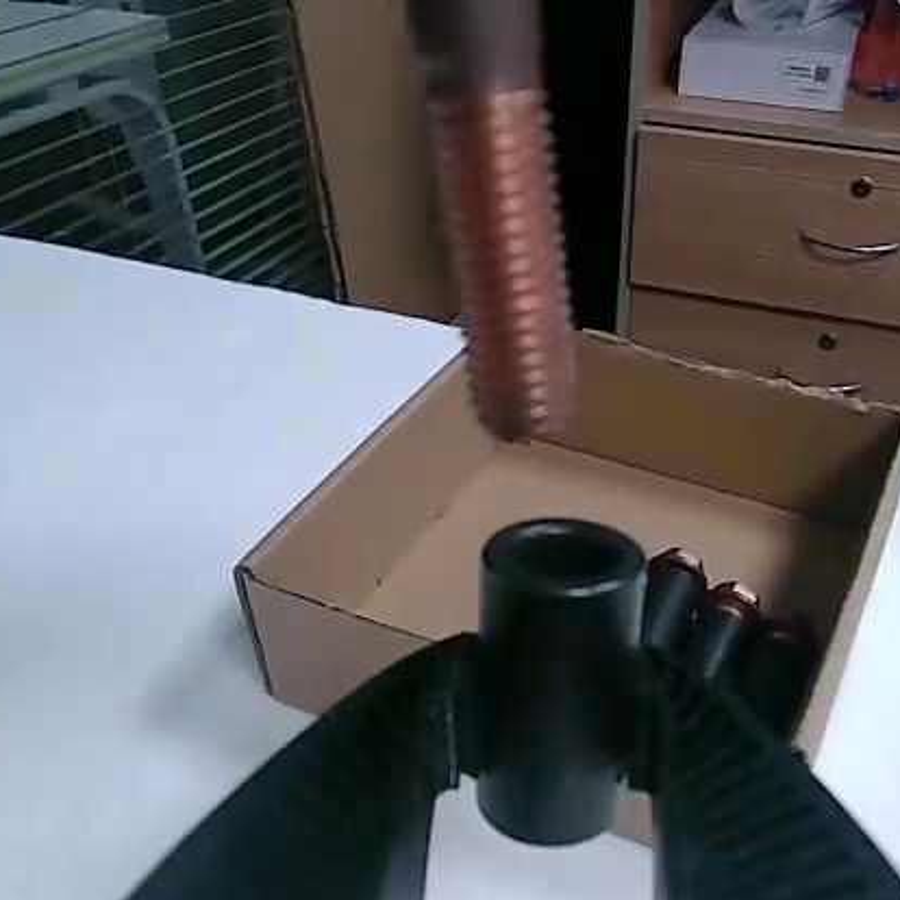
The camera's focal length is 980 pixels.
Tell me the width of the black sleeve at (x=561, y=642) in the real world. 2 cm.
